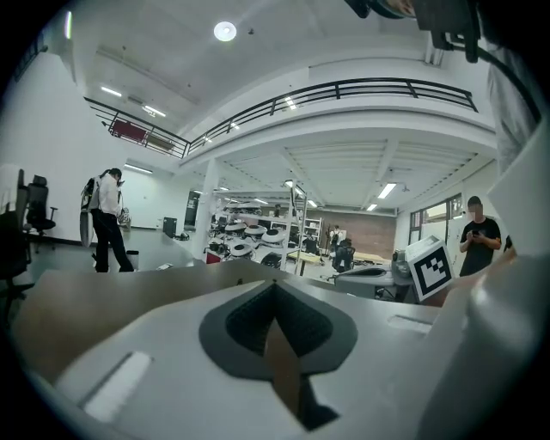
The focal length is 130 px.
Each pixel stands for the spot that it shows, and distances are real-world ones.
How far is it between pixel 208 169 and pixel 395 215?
7007 mm

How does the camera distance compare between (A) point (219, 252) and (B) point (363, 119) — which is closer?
(B) point (363, 119)

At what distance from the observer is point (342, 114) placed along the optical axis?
4.323ft

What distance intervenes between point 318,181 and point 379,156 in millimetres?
2053

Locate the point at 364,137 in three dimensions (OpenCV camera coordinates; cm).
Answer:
(121.8, -109.3, 137.8)

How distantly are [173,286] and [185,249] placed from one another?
11.538 ft

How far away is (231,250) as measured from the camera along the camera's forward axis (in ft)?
7.159

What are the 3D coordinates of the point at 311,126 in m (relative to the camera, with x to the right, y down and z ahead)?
(0.510, -1.257, 1.539)

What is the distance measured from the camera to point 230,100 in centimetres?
333.5

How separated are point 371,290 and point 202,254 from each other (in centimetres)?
302.5

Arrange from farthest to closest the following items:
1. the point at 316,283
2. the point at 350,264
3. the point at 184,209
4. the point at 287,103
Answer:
the point at 184,209, the point at 350,264, the point at 287,103, the point at 316,283

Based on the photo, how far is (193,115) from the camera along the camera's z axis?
448.7 centimetres

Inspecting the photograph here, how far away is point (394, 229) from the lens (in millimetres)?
4486

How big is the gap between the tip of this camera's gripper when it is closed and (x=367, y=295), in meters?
0.160

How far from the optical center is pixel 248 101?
139.79 inches

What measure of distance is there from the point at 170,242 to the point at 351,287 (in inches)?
185.53

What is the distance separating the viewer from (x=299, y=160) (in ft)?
9.283

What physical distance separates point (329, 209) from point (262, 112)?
4.778 metres

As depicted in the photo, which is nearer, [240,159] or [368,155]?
[368,155]

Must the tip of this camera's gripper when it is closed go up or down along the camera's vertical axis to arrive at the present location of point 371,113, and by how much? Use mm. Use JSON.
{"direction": "up", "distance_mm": 1362}

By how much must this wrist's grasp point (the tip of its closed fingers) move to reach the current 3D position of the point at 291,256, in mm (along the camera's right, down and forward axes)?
(354, 755, 2526)

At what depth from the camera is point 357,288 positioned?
172mm

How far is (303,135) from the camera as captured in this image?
1.619 meters

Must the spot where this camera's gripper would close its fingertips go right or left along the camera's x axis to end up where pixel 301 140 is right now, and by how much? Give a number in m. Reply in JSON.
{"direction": "right", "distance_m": 0.395}

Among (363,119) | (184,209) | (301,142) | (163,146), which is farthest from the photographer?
(184,209)

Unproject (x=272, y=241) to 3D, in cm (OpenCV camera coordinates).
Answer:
(-2.1, 32.3, 172.4)

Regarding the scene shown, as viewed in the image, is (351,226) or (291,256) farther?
(351,226)
